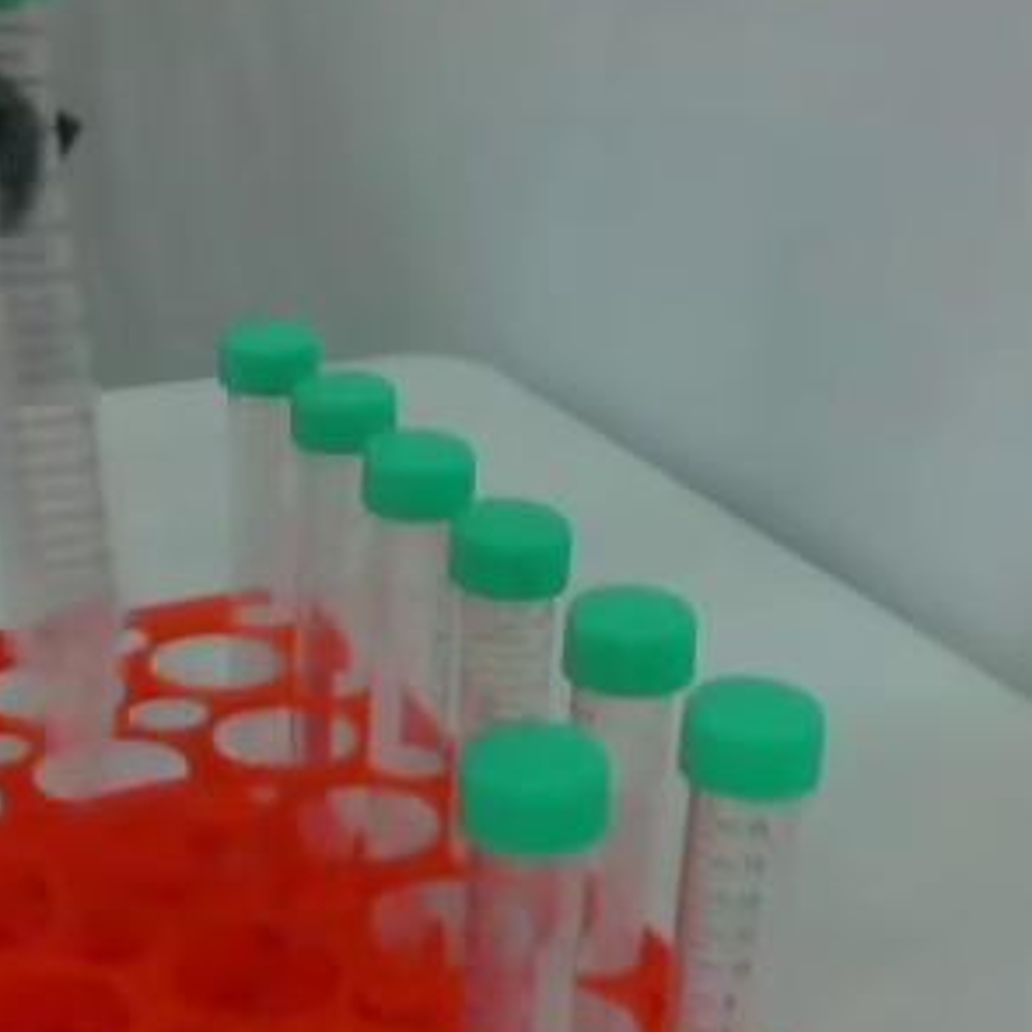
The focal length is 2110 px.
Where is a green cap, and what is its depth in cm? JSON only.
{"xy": [529, 774], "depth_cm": 30.3}
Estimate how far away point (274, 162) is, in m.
0.925
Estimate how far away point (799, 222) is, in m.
0.666
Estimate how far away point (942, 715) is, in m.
0.610
